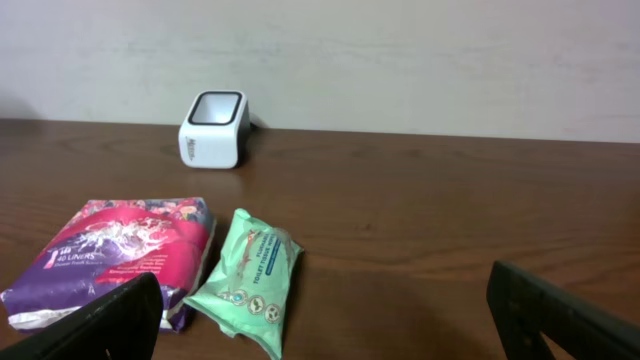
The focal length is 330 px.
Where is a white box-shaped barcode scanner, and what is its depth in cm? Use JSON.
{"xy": [216, 125], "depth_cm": 46.4}
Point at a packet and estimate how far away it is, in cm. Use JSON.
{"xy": [241, 296], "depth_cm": 24.3}
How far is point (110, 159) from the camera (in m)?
0.51
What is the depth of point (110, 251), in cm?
25.9
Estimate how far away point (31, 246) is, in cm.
34.6
